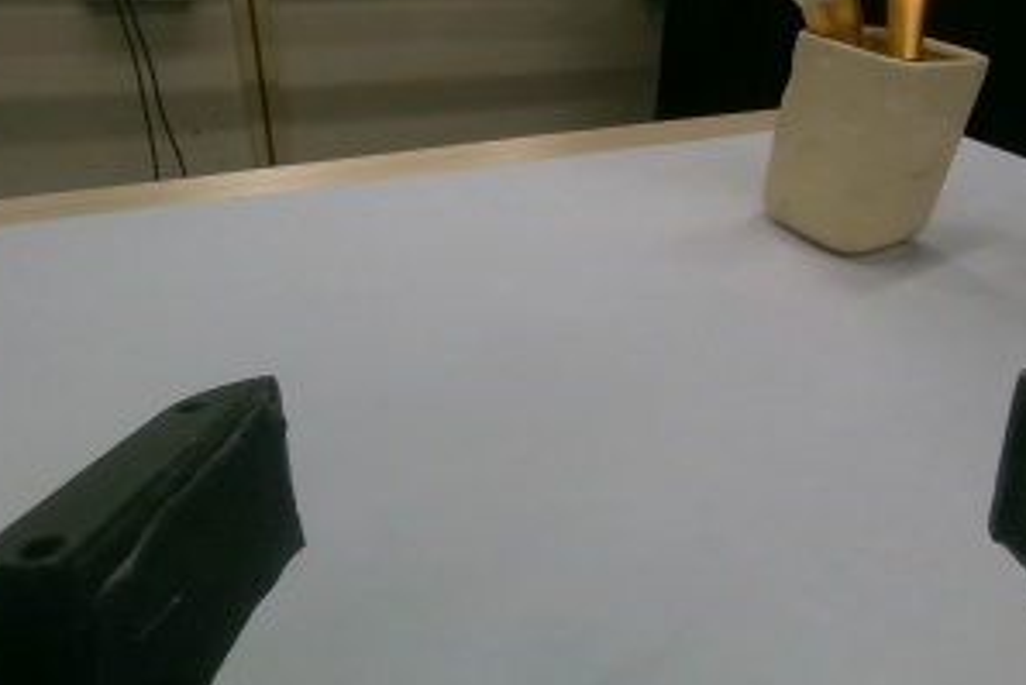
Edge to edge, the cream square cup spans ninety-three millimetres.
